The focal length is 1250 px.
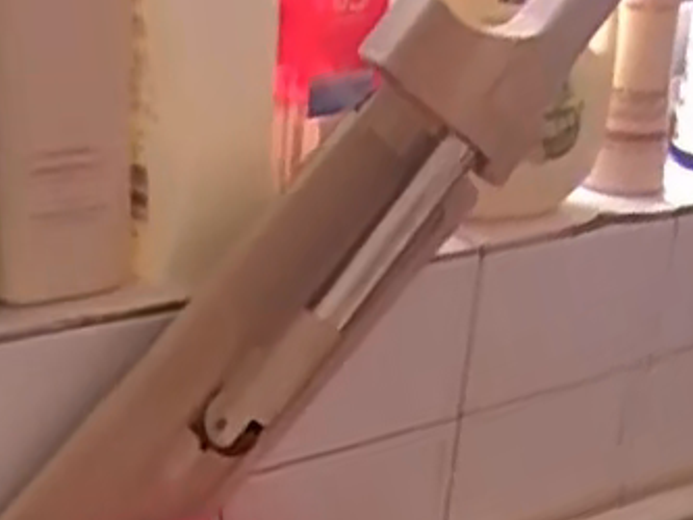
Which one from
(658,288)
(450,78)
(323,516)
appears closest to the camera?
(450,78)

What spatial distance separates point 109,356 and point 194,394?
0.135 ft

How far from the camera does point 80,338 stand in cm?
54.0

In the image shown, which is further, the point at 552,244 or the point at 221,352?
the point at 552,244

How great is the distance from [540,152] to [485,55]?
127mm

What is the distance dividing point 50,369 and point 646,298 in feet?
1.202

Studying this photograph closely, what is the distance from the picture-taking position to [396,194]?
56.8 cm

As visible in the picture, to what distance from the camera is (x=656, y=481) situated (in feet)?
2.632

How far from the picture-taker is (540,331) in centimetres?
70.5

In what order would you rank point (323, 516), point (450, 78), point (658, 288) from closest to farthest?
point (450, 78) < point (323, 516) < point (658, 288)

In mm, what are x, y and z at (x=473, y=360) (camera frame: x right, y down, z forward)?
(70, 55, 684)

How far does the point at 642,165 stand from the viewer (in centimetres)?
73.7

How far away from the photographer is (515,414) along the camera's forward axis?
720mm

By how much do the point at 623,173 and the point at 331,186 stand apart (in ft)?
0.807

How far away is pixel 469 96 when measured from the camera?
1.753ft

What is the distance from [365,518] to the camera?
2.259ft

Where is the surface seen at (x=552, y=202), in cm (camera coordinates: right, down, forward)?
(11.4, -3.2, 69.2)

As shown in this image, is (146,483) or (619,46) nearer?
(146,483)

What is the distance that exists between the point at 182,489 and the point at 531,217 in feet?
0.792

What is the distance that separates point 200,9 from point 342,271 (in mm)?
133

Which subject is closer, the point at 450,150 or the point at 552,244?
the point at 450,150

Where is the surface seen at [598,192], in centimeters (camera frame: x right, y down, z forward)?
(14.4, -3.9, 71.8)

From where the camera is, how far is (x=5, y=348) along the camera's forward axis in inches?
20.61
